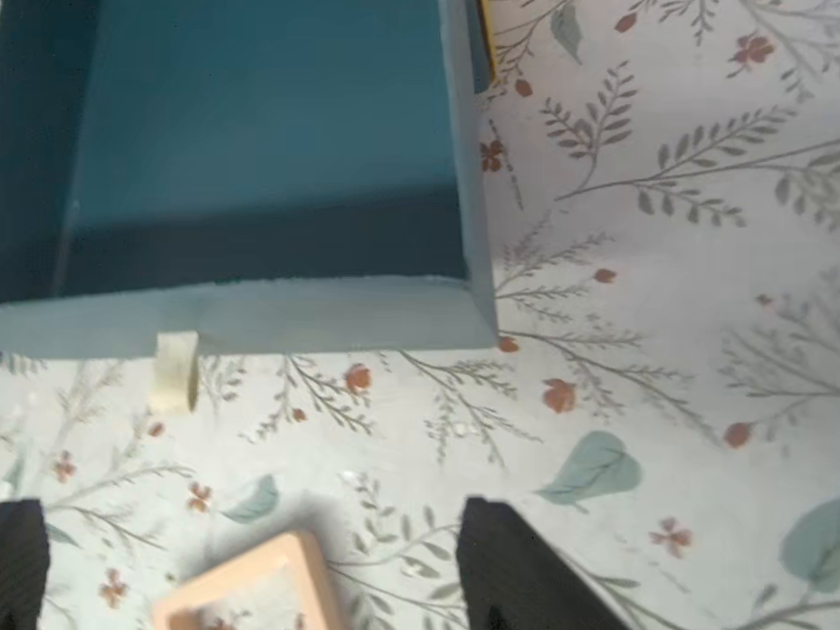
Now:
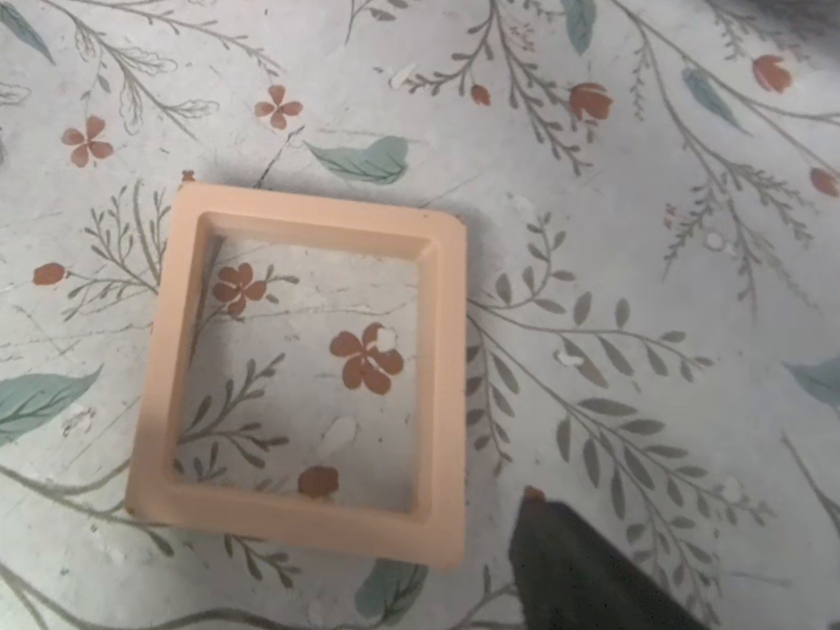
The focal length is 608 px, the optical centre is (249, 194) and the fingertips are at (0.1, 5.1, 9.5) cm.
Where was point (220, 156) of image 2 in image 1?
[181, 552]
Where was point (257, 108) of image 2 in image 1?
[188, 505]
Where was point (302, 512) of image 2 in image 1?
out of view
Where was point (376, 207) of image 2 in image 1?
[268, 541]
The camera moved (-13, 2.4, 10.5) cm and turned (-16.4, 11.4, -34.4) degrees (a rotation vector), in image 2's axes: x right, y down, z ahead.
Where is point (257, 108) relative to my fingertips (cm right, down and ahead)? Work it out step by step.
Match in image 1: (188, 505)
Lens distortion: small
Corrected for the turn = (188, 505) rotated by (16.4, -11.4, 34.4) degrees = (-36, 211)
Parallax in x = -36 - 257 = -293 px
Pixels from centre = -36 - 249 = -285 px
Depth = (focal length × move right - pixels from centre × move ahead) / parallax = (608 × (-13) - (-285) × 10.5) / (-293) = (-7904 - (-2992.5)) / (-293) = -4911.5 / (-293) = 16.8 cm
Right of the camera ≈ 0.2 cm
Down from the camera ≈ -2.2 cm
Offset = (right, down, depth) - fingertips = (0.2, -2.2, 16.8) - (0.1, 5.1, 9.5) = (0.1, -7.3, 7.3) cm
Is that point where the fingertips would close? no
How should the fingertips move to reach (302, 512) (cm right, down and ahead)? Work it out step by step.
Match in image 1: out of view, so can't triangulate
Estimated depth ≈ 13.8 cm
Right of the camera ≈ 1.2 cm
Down from the camera ≈ 6.7 cm
Offset = (right, down, depth) - fingertips = (1.2, 6.7, 13.8) - (0.1, 5.1, 9.5) = (1.1, 1.6, 4.3) cm
Is that point where the fingertips would close? no
